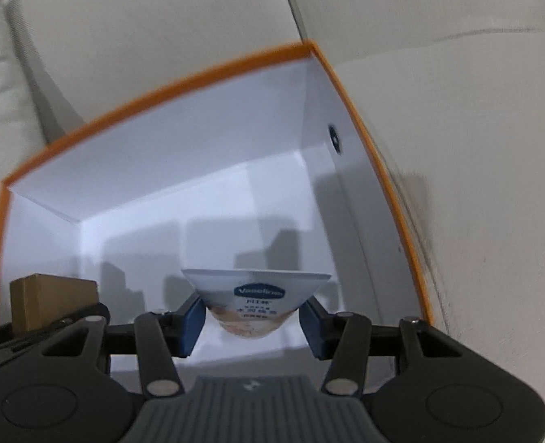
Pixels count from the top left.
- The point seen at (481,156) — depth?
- 23 cm
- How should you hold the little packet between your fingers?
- Gently, without crushing it.
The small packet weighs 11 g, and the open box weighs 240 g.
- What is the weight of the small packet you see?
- 11 g
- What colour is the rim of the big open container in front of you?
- Its rim is orange-brown.
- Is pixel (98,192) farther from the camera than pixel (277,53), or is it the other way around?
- pixel (98,192)
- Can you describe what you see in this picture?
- A black gripper is closed around or positioned at a small pale packet with a dark label, above an open white box with orange-brown edges that sits on a light, soft-looking surface, with a small brown box at the left.
